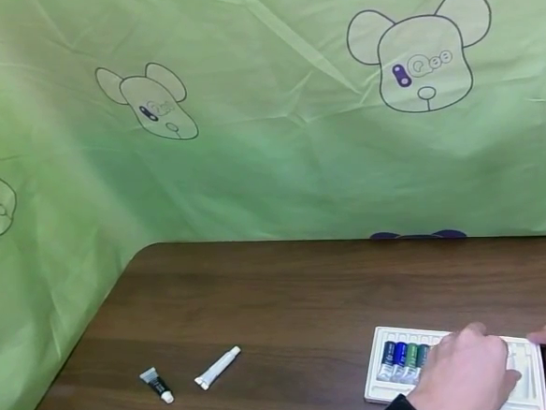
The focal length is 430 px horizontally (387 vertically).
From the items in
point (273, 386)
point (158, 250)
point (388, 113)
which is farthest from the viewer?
point (158, 250)

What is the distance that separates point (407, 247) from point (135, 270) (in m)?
0.445

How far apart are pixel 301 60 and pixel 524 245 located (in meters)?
0.406

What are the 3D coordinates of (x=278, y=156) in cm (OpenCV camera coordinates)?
(0.8, -6.6, 54.6)

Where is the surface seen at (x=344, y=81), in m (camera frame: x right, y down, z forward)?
(0.070, -0.134, 0.426)

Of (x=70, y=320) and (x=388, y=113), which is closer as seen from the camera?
(x=388, y=113)

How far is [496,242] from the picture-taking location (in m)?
0.580

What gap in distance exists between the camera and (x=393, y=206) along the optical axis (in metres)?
0.561

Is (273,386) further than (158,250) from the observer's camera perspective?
No

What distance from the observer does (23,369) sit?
21.08 inches

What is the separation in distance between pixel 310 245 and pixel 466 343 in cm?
33.7

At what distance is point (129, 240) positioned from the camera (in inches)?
29.40

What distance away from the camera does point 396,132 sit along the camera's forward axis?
45.8 cm

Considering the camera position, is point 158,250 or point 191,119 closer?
point 191,119

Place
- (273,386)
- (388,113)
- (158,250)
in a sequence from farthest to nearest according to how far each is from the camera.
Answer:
(158,250) > (273,386) > (388,113)

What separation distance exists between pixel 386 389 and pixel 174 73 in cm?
44.7

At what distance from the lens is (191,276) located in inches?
27.67

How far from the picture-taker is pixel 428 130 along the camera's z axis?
444 millimetres

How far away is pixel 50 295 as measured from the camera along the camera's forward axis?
605mm

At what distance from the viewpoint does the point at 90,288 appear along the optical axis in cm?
67.3

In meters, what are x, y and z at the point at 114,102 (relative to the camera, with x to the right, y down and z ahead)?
(-0.190, -0.139, 0.568)

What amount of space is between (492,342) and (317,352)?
0.224 meters

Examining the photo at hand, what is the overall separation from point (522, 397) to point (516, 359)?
4.7 cm
